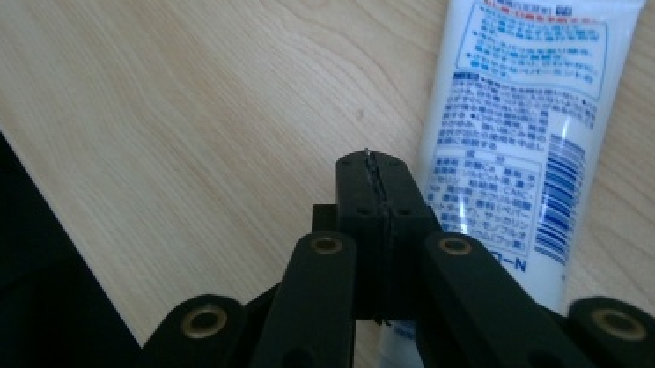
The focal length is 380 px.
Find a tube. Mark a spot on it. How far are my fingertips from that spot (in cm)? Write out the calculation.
Where the fingertips would meet: at (365, 187), depth: about 11.2 cm
Tube: at (527, 115), depth: about 10.3 cm
Forward = object depth - fingertip depth = 10.3 - 11.2 = -0.9 cm
Right of the fingertips: about 4.3 cm
Down from the fingertips: about -2.0 cm
Straight-line distance = sqrt(forward^2 + right^2 + down^2) = sqrt((-0.9)^2 + 4.3^2 + (-2.0)^2) = 4.8 cm
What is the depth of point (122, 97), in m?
0.155
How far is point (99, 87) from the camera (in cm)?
15.8
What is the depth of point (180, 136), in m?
0.146
